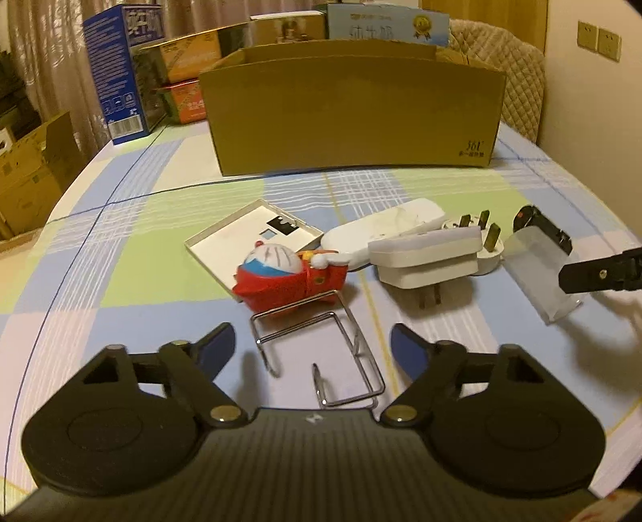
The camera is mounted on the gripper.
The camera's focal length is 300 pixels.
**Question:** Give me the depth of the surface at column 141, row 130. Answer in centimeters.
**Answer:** 48 centimeters

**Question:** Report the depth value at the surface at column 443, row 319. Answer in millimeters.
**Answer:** 183 millimeters

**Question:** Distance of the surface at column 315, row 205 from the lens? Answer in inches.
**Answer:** 11 inches

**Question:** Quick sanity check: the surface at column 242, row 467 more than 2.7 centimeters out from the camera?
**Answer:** yes

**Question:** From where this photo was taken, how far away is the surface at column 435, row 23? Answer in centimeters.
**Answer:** 44 centimeters

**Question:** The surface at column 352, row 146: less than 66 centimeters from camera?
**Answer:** yes

